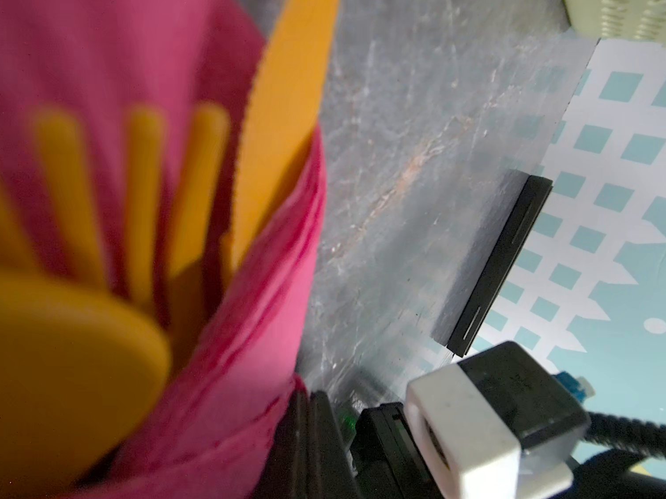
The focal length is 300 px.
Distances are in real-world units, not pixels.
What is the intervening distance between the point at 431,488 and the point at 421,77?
0.166m

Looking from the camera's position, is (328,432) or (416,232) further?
(416,232)

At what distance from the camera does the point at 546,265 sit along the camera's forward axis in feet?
1.641

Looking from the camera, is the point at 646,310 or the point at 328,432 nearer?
the point at 328,432

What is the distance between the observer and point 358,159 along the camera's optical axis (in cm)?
7.5

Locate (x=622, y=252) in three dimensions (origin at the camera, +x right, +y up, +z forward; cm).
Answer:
(39.2, -0.3, 44.3)

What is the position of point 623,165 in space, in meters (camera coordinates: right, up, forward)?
(0.376, 0.103, 0.419)

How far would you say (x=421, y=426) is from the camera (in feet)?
0.365

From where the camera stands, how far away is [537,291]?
20.35 inches

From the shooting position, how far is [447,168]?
5.13 inches

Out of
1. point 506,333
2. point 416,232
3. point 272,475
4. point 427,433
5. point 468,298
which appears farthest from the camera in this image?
point 506,333

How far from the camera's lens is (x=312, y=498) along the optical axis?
0.062 meters

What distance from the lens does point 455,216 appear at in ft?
0.575

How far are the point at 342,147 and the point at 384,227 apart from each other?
0.140ft

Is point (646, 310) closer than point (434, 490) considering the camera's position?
No

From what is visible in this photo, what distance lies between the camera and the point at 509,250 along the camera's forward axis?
400 mm

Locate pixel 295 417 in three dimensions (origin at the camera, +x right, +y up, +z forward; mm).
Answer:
(-10, -42, 80)

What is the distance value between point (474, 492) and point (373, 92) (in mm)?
110

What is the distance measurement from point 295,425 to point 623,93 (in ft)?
1.779

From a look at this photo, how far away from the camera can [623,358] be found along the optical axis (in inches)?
18.66

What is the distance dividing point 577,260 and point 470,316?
0.192m

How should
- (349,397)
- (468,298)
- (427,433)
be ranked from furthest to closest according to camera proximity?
(468,298) > (349,397) > (427,433)

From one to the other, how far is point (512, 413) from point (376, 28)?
10.8 centimetres
